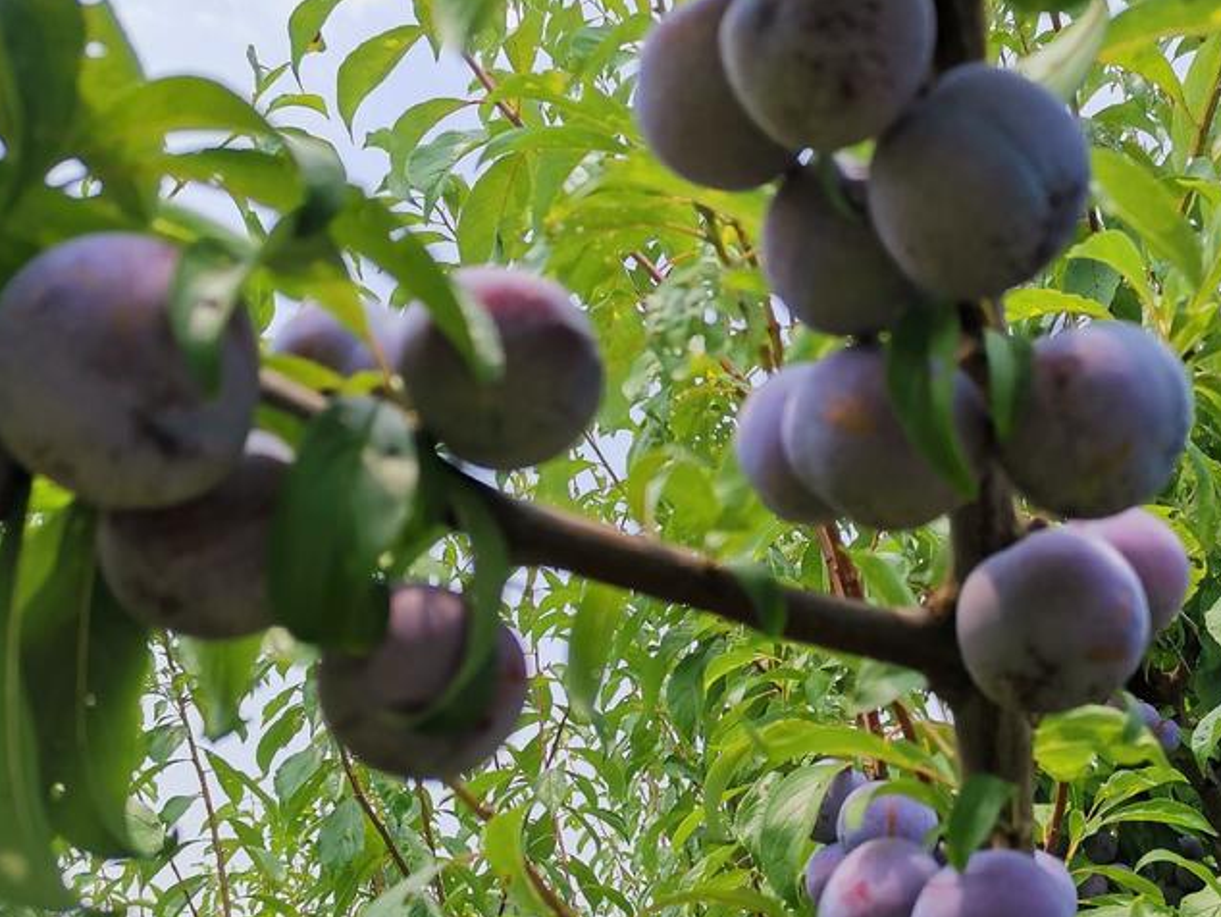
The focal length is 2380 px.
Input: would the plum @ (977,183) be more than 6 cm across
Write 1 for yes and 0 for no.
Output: 0
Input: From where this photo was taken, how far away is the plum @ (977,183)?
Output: ~46 cm
